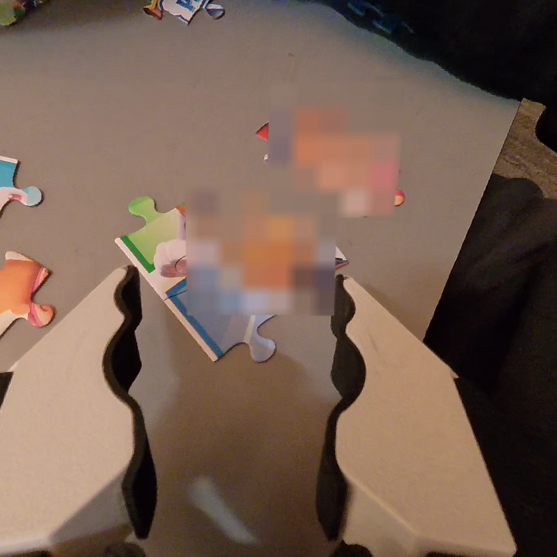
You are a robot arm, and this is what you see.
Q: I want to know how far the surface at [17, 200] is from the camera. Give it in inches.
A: 6.8 in
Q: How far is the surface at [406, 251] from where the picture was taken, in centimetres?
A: 21.6 cm
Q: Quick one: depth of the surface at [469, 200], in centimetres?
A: 24.3 cm
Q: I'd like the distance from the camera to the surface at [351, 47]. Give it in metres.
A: 0.275 m
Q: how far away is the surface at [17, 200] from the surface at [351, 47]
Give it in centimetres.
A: 20.4 cm
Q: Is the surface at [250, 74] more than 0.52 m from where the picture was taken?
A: no
